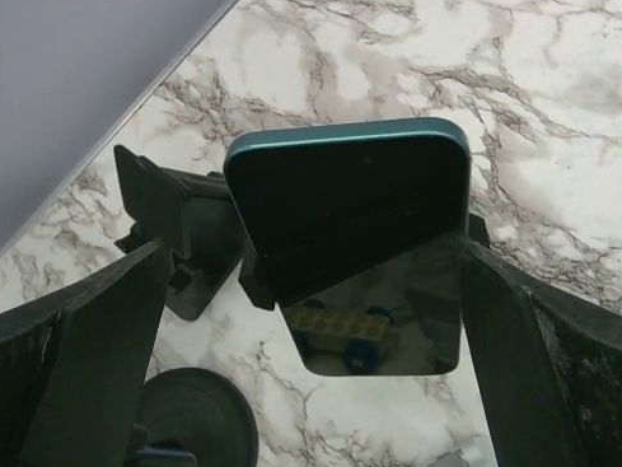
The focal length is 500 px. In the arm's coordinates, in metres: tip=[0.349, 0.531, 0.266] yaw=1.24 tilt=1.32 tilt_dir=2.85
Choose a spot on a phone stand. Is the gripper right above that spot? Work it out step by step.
Phone stand: pixel (183, 210)
Where the gripper would land: (326, 278)
Gap right in the image ≈ -0.110 m
Gap up in the image ≈ 0.077 m
Image right, in the arm's axes = (cos(yaw), sin(yaw)) = (cos(1.24), sin(1.24)) = (0.325, 0.946)
Image up, in the arm's axes = (-sin(yaw), cos(yaw)) = (-0.946, 0.325)
Move = gap right · image right + gap up · image up = -0.110 · (0.325, 0.946) + 0.077 · (-0.946, 0.325) = (-0.109, -0.079) m
Target = tip + move = (0.349, 0.531) + (-0.109, -0.079) = (0.240, 0.452) m
Distance to move = √((-0.109)² + (-0.079)²) = 0.135 m
Lined up (within 0.02 m)? 0.135 ≥ 0.02, so no
